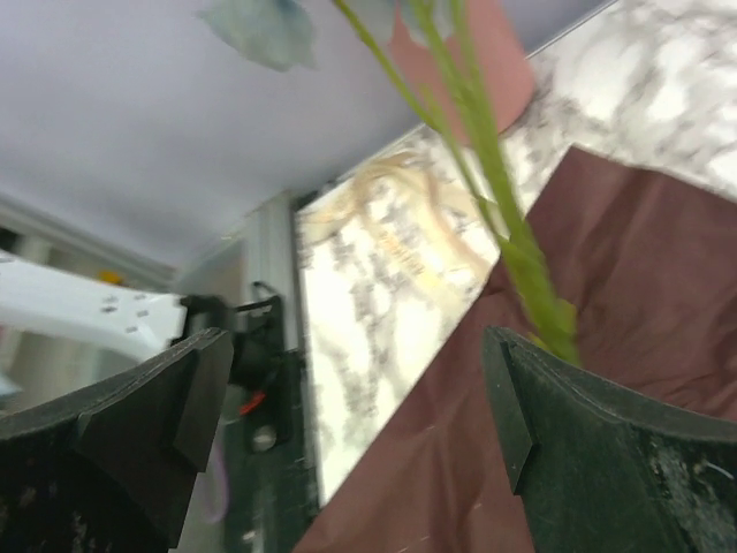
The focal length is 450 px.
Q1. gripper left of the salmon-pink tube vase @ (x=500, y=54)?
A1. Yes

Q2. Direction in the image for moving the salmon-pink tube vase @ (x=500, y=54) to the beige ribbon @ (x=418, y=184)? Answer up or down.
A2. down

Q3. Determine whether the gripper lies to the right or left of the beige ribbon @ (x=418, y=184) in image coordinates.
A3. left

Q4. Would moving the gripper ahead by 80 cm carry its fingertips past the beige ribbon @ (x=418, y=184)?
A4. Yes

